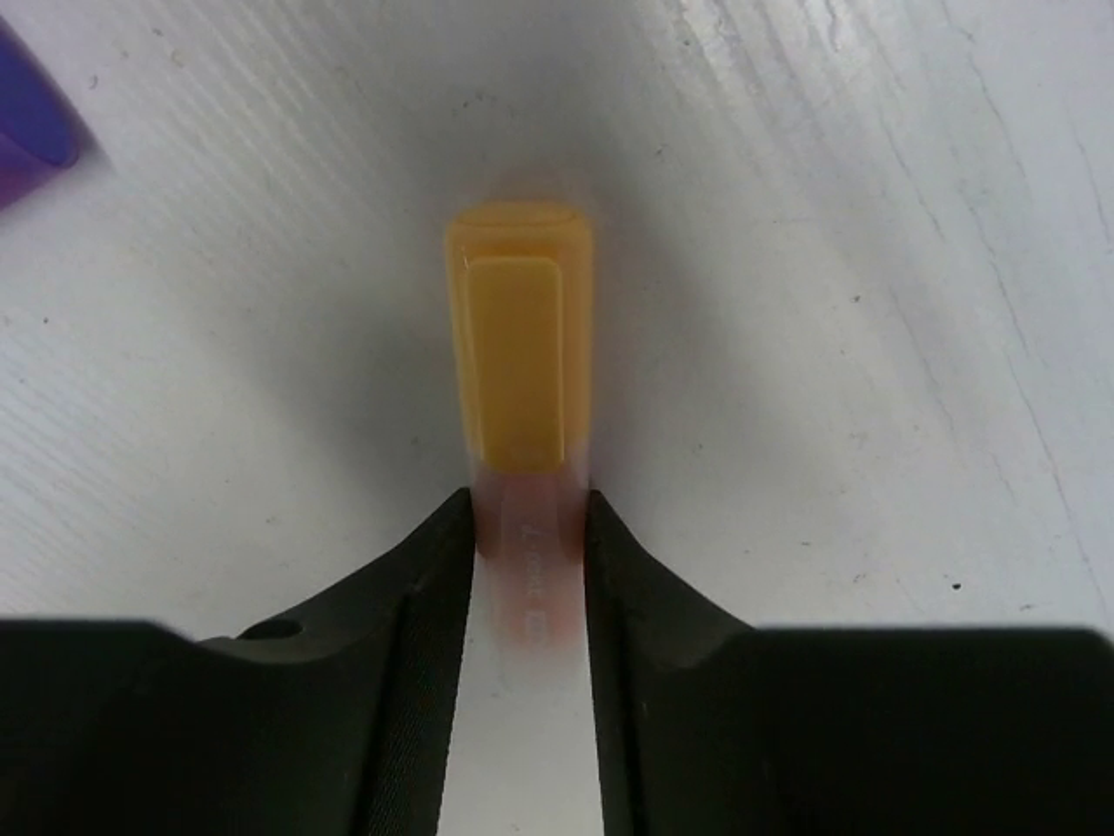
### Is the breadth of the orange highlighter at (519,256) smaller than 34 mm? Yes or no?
yes

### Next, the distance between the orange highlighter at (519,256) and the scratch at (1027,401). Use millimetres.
103 mm

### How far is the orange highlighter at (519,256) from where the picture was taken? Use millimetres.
100 mm

